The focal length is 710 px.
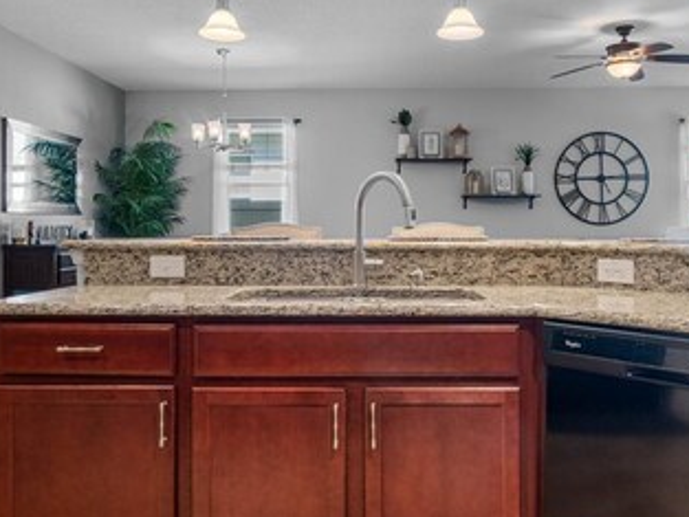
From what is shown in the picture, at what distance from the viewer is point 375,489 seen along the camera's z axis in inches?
72.6

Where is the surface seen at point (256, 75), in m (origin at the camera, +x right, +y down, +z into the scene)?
(-0.93, -1.95, 7.59)

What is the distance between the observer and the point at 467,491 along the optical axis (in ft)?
5.99

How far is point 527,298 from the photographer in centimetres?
203

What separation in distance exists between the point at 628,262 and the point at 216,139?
4.57 metres

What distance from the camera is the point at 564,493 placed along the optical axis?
175 cm

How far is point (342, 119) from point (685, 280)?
6.45 meters

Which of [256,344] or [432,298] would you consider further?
[432,298]

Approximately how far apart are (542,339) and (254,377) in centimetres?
76

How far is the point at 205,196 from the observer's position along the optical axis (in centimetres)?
847

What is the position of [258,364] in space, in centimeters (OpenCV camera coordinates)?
(-22, 28, 187)

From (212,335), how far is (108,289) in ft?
2.11

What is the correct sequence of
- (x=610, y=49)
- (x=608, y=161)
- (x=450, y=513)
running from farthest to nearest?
(x=608, y=161) > (x=610, y=49) > (x=450, y=513)

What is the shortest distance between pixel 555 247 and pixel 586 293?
0.92ft

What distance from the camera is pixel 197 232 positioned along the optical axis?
8502mm

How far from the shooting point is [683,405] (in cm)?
153

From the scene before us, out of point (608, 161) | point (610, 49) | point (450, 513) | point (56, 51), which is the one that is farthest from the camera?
point (608, 161)

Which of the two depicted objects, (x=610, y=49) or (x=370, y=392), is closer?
(x=370, y=392)

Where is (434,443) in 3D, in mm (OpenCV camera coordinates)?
(238, 481, 1836)

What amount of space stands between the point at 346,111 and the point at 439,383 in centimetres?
676

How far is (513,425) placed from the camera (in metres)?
1.82

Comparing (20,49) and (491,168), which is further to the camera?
(491,168)

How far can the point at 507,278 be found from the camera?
2.41m
